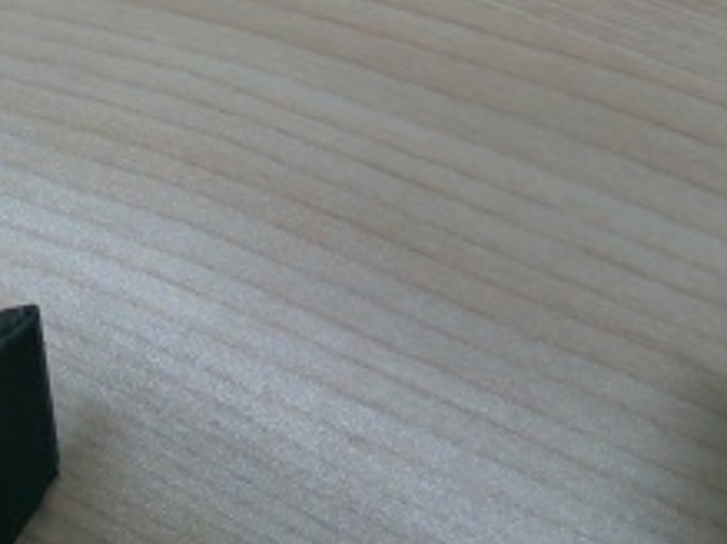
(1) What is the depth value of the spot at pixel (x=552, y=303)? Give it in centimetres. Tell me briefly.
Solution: Roughly 10.8 cm from the viewpoint.
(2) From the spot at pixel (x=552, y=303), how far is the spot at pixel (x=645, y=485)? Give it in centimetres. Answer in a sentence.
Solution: The distance is about 2.8 cm.
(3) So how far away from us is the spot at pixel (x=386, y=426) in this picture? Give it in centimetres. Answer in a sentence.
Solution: I'd say 9.9 cm.
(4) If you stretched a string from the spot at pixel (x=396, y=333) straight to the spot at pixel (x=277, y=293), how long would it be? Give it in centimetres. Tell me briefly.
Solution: Estimated: 1.9 cm.
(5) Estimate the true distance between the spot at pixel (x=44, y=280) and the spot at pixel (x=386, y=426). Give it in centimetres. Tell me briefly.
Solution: 5.6 cm or so.
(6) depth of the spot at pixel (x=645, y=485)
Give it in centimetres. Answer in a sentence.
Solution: Its depth is about 9.7 cm.
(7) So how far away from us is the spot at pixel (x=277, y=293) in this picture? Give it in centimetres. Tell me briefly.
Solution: Approximately 10.8 cm.
